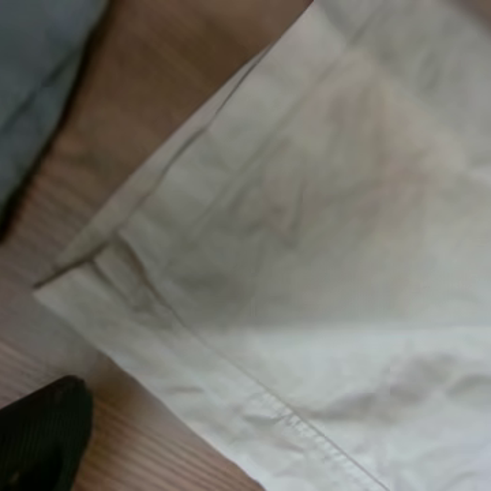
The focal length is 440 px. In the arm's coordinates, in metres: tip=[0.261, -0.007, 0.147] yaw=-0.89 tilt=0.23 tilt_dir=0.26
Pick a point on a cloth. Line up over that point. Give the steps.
Cloth: at (392, 247)
Going straight down, the gripper lands at: (276, 239)
Gap right in the image ≈ 0.066 m
Gap up in the image ≈ -0.006 m
Image right, in the arm's axes = (cos(yaw), sin(yaw)) = (cos(-0.89), sin(-0.89)) = (0.629, -0.777)
Image up, in the arm's axes = (-sin(yaw), cos(yaw)) = (0.777, 0.629)
Move = gap right × image right + gap up × image up = 0.066 × (0.629, -0.777) + (-0.006) × (0.777, 0.629) = (0.037, -0.055) m
Goal = tip + move = (0.261, -0.007) + (0.037, -0.055) = (0.298, -0.062) m
Distance to move = √(0.037² + (-0.055)²) = 0.066 m
Already lined up (within 0.02 m)? 0.066 ≥ 0.02, so no
